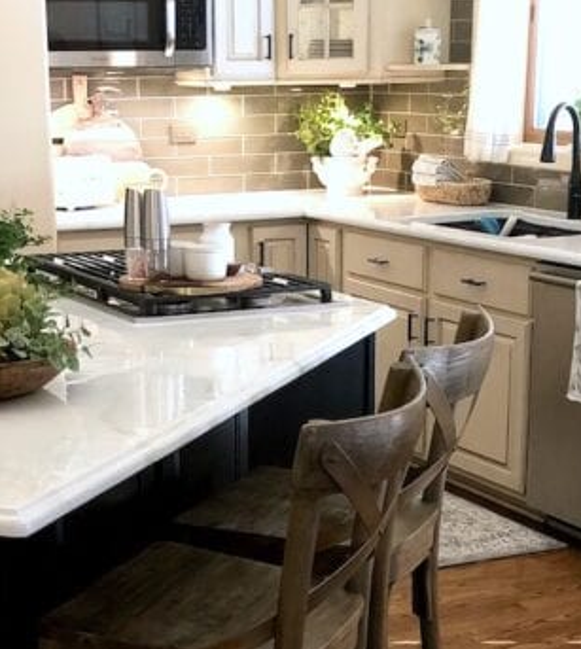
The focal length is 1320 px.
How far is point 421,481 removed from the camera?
2409 mm

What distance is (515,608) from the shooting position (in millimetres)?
3627

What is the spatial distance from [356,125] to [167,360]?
342 cm

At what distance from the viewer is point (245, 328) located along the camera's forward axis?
2.81 m

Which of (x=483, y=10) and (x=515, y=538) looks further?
(x=483, y=10)

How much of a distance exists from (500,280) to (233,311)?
155cm

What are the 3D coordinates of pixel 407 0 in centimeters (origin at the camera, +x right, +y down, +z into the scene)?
(48, -132, 551)

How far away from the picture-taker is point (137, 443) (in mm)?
1956

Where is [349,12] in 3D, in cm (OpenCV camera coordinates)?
(24, -128, 552)

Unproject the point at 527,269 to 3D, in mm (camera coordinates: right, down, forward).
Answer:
(733, -168, 4144)

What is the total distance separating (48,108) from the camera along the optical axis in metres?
4.79

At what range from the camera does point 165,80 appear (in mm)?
5681

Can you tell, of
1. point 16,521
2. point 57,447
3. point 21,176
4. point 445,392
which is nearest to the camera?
point 16,521

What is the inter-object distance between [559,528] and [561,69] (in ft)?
6.43

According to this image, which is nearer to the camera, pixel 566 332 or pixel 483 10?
pixel 566 332

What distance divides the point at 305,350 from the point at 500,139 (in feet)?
9.77

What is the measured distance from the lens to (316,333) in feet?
8.94

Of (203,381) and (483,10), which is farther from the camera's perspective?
(483,10)

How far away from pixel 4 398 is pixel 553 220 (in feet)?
10.2

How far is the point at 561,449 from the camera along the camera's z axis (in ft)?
13.4

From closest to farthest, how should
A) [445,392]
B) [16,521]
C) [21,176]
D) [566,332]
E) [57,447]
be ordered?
[16,521] → [57,447] → [445,392] → [566,332] → [21,176]

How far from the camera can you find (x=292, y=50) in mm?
5535

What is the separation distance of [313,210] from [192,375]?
2934 millimetres
